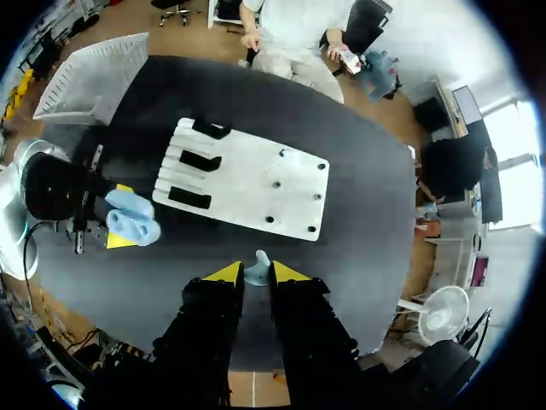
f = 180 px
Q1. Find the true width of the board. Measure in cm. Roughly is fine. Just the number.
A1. 16

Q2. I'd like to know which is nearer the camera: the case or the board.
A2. case

